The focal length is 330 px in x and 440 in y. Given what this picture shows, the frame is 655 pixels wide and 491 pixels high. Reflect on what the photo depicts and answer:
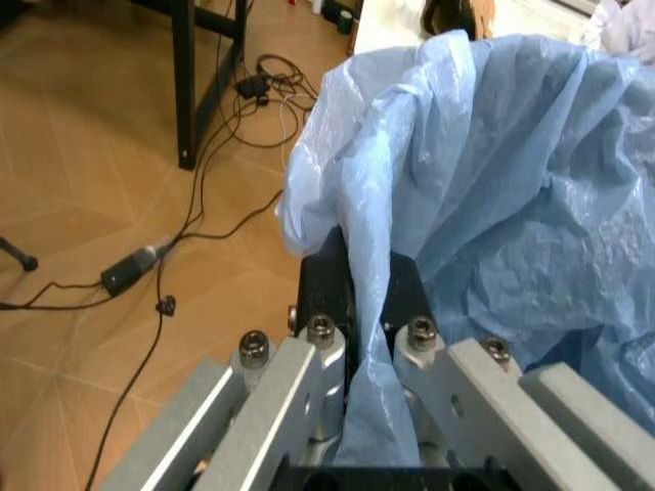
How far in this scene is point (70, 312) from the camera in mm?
884

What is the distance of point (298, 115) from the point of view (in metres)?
1.627

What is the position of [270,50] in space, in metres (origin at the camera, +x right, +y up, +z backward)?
(-0.316, 0.846, -1.901)

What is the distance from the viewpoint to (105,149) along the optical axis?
47.37 inches

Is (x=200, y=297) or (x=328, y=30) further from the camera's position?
(x=328, y=30)

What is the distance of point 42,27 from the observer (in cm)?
147.0

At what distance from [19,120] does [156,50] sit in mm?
628

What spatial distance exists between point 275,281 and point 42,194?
0.766 m

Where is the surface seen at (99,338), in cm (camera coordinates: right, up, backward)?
(-59.9, -18.3, -87.1)

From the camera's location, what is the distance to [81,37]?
1.505 m

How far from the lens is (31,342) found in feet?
2.705

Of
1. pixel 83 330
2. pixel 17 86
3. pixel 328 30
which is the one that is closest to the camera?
pixel 83 330

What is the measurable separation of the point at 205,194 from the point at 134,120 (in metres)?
0.416

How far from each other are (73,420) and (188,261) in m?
0.425

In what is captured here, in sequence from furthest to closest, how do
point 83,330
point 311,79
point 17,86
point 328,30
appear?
point 328,30 > point 311,79 > point 17,86 > point 83,330

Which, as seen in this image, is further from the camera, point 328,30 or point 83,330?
point 328,30

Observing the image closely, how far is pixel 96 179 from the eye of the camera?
1127 mm

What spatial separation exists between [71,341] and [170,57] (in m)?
1.156

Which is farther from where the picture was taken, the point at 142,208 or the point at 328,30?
the point at 328,30

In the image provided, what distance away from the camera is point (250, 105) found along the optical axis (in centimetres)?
156.7

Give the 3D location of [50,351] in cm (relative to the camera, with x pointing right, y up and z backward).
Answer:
(-69.2, -19.8, -82.5)

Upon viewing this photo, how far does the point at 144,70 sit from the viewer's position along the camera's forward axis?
1.504 m

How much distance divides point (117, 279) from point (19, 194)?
16.48 inches
